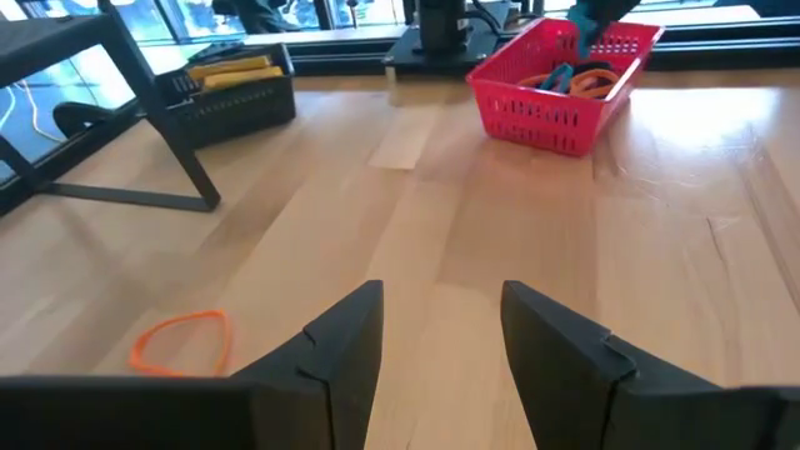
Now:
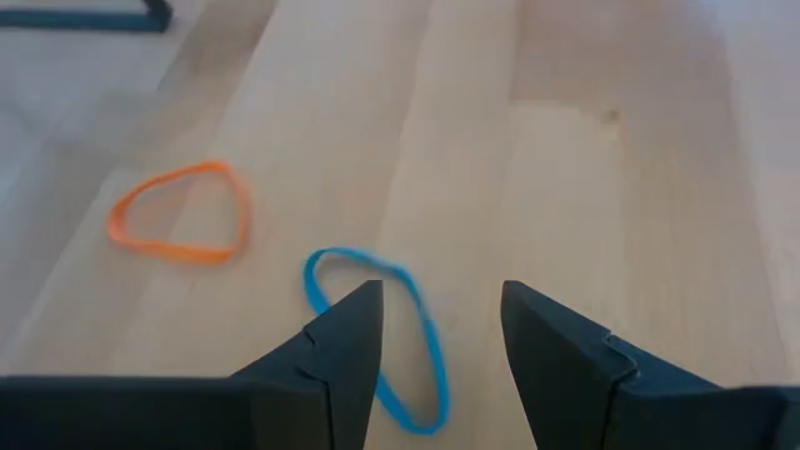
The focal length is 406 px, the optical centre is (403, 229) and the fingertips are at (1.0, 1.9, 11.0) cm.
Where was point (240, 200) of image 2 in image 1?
[226, 340]
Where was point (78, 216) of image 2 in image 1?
[111, 344]
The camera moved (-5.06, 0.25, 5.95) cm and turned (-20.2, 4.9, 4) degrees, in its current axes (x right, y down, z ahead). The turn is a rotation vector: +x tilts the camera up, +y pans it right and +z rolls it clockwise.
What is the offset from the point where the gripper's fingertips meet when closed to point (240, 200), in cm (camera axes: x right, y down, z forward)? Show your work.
Same point in image 1: (226, 340)
Lens distortion: small
Without the rotation = (226, 340) rotated by (20.2, -4.9, -4) degrees = (194, 209)
Parallax in x = 194 - 240 = -46 px
Pixels from centre = 194 - 403 = -209 px
Depth = (focal length * move right - pixels from centre * move ahead) / parallax = (406 * (-5.06) - (-209) * 5.95) / (-46) = (-2054.36 - (-1243.55)) / (-46) = -810.81 / (-46) = 17.6 cm
Right of the camera = (x - centre x) * depth / focal length = (240 - 403) * 17.6 / 406 = -7.1 cm
Down from the camera = (y - centre y) * depth / focal length = (200 - 229) * 17.6 / 406 = -1.3 cm
From the fingertips = (right, down, depth) - fingertips = (-7.1, -1.3, 17.6) - (1.0, 1.9, 11.0) = (-8.1, -3.2, 6.6) cm
Would the fingertips close on that exact spot? no
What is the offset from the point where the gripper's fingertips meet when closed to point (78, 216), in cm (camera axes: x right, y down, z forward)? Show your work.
Same point in image 1: (111, 344)
Lens distortion: small
Without the rotation = (111, 344) rotated by (20.2, -4.9, -4) degrees = (74, 222)
Parallax in y = 222 - 216 = 6 px, too small to triangulate
Depth: about 18.5 cm
Right of the camera: about -15.0 cm
Down from the camera: about -0.6 cm
From the fingertips = (right, down, depth) - fingertips = (-15.0, -0.6, 18.5) - (1.0, 1.9, 11.0) = (-16.0, -2.5, 7.5) cm
Would the fingertips close on that exact spot? no
